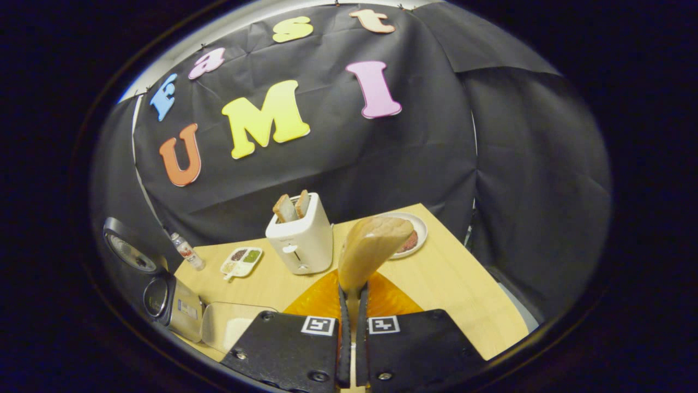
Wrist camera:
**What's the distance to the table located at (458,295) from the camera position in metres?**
approximately 0.245 meters

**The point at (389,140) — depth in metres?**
approximately 0.645 meters

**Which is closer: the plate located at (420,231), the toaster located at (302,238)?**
the toaster

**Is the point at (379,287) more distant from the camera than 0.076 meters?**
yes

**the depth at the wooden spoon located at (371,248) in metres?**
approximately 0.086 meters

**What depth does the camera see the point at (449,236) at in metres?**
approximately 0.408 meters

